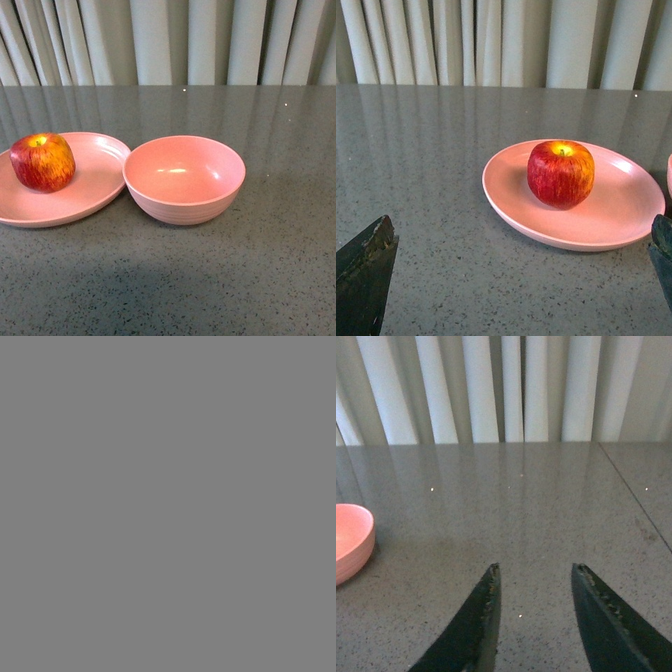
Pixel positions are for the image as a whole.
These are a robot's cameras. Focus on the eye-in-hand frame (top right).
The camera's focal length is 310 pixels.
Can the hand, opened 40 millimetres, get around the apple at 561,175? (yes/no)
No.

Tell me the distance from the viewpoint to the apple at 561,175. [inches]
11.8 inches.

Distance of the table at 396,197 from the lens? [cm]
36.0 centimetres.

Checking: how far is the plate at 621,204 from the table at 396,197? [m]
0.254 metres.

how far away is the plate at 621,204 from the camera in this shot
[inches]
13.4 inches.

